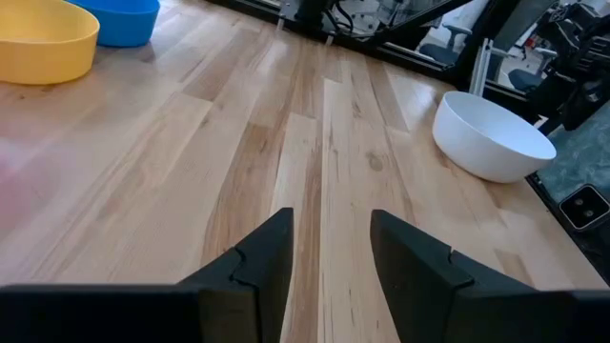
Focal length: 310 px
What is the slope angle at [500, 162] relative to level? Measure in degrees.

77°

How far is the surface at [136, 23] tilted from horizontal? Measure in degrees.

75°

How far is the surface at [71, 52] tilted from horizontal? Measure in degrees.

79°

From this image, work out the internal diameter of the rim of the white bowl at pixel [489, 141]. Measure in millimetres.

148 millimetres

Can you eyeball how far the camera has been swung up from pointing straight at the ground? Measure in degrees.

52°

